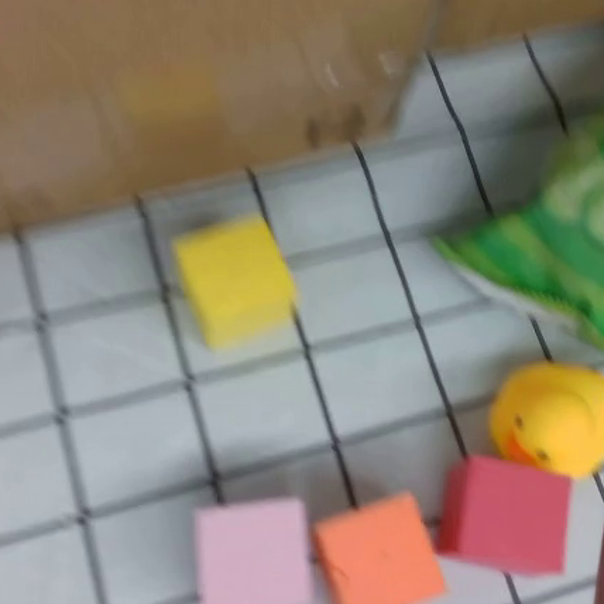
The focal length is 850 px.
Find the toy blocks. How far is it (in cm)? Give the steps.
Position in the image: (371, 546)
Edges: (325, 578), (432, 540)
Size in the image = √((432 - 325)² + (578 - 540)²) = 114 px
True size ≈ 4.0 cm
Distance from the camera = focal length · true size / size in the image = 850 · 4.0 / 114 = 29.8 cm
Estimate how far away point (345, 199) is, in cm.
38.8
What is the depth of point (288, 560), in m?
0.295
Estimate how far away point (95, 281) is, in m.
0.358
